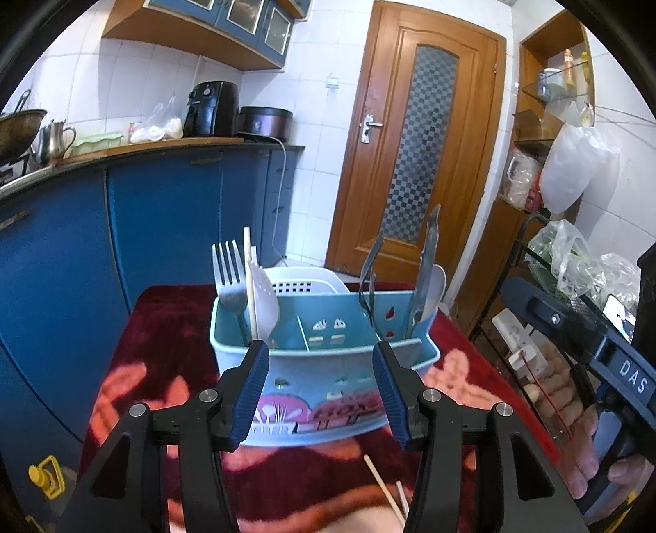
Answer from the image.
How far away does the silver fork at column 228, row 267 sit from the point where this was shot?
Depth: 0.184 meters.
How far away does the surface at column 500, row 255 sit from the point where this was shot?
Depth: 1.016 meters.
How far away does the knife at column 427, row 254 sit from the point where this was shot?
Depth: 0.213 meters.
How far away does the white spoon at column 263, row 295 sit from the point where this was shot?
Depth: 0.172 meters.
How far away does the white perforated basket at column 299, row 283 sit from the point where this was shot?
Depth: 0.353 meters.
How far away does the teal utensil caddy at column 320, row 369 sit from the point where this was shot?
Depth: 0.156 meters.
